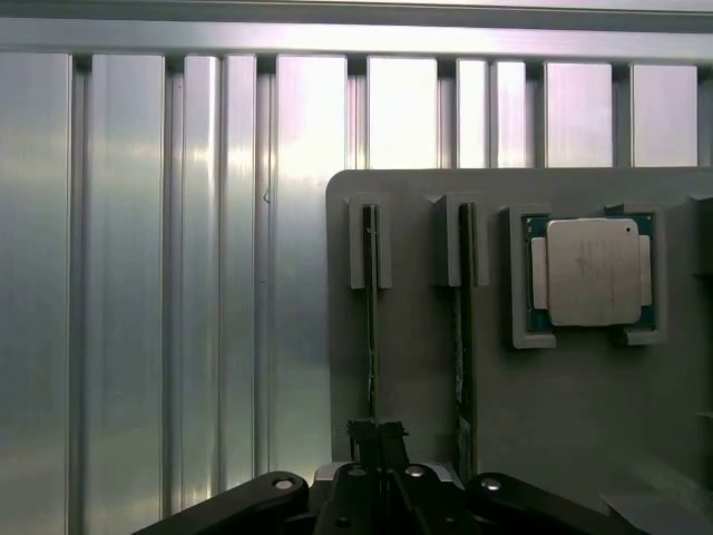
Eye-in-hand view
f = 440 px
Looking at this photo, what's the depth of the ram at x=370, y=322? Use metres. Roughly 0.172 m.
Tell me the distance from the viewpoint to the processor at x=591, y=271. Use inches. Roughly 6.8 in.
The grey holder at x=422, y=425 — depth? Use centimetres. Roughly 18.2 cm.
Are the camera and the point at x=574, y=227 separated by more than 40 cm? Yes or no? No.
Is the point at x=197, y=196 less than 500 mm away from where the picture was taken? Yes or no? Yes.
